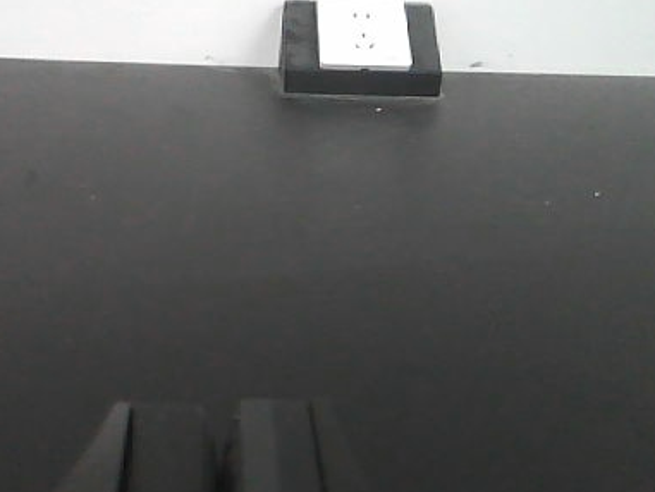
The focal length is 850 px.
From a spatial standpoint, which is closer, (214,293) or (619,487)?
(619,487)

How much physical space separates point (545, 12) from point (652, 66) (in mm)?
131

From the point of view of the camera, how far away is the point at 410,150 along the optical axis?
682 millimetres

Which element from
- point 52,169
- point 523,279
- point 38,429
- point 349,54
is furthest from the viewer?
point 349,54

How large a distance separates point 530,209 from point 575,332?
0.155 metres

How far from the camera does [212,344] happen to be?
0.415 meters

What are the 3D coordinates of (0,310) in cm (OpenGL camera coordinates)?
(-16.9, -3.4, -42.3)

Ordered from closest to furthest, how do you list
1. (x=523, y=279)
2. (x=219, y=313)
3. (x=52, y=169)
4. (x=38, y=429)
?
(x=38, y=429) → (x=219, y=313) → (x=523, y=279) → (x=52, y=169)

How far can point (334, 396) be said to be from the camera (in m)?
0.389

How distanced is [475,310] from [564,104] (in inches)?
16.05

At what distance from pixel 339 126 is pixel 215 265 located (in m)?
0.268

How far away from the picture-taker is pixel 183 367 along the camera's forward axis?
0.396 meters

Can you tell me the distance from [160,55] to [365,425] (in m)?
0.570

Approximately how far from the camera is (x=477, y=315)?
1.528 ft

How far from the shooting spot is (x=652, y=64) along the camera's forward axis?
919 mm

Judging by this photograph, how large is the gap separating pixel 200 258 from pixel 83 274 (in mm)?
69

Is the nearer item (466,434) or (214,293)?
(466,434)

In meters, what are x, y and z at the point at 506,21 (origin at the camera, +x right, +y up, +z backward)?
(0.174, 0.223, -0.874)

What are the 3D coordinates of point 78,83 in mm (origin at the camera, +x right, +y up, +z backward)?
(-230, 151, -763)

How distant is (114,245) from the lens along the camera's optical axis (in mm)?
497

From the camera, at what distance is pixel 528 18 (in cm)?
87.7

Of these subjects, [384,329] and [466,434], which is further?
[384,329]

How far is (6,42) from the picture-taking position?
0.809m
